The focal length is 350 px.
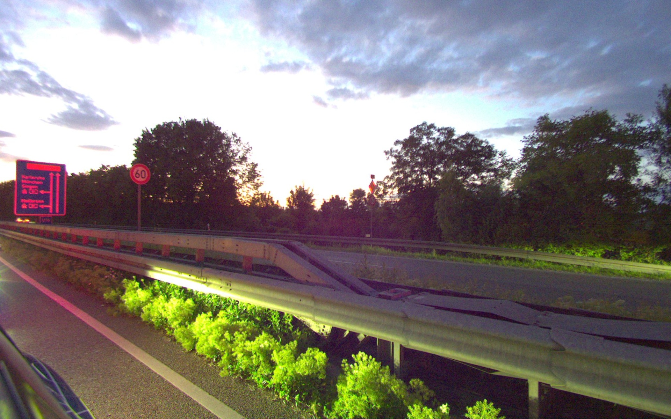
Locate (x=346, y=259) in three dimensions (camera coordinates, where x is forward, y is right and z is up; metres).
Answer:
(14.52, 0.66, -2.09)

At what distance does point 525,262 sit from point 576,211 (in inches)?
189

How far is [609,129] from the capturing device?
1323 cm

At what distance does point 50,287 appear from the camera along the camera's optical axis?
7.34 m

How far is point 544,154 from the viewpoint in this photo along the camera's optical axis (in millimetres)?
16237

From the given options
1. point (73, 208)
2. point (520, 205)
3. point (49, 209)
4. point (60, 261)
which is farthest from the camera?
point (73, 208)

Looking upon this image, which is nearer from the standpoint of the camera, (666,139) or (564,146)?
(666,139)

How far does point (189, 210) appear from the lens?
3875cm

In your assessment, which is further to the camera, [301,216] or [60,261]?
[301,216]

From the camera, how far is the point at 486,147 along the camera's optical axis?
31713mm

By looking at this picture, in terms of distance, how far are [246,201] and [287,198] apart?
8566mm

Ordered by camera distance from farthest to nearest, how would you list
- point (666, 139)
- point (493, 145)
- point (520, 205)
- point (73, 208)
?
1. point (73, 208)
2. point (493, 145)
3. point (520, 205)
4. point (666, 139)

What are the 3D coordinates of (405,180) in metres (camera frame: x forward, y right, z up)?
(33.25, 7.15, 2.61)

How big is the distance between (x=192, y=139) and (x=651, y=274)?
33768mm

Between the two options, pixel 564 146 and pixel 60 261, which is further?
pixel 564 146

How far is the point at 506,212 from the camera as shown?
57.5 ft

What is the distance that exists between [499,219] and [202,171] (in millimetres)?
25215

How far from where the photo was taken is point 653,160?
13.8 metres

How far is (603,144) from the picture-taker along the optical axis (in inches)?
523

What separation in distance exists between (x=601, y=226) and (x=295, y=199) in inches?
1261

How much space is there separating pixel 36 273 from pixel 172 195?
2461cm

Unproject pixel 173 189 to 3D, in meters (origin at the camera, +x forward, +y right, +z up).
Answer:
(32.66, -14.73, 1.68)

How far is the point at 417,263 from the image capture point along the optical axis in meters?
13.6
